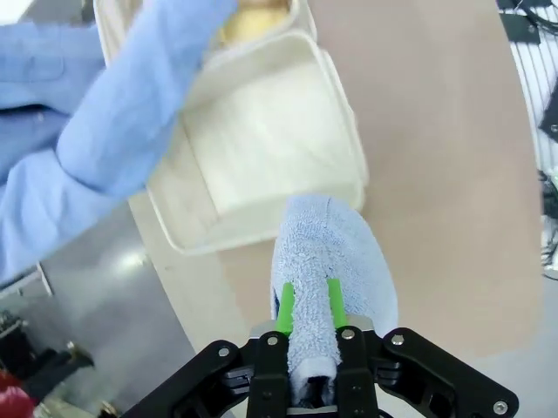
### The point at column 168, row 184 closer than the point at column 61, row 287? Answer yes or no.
Yes.

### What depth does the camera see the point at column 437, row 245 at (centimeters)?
47.3

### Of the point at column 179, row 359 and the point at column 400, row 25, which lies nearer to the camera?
point at column 400, row 25

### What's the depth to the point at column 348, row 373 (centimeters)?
8.5

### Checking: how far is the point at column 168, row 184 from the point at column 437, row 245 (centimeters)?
43.9

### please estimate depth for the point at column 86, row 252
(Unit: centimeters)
203.1

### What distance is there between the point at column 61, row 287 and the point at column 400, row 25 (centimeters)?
303.3

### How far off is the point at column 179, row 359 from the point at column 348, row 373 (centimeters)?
235.6

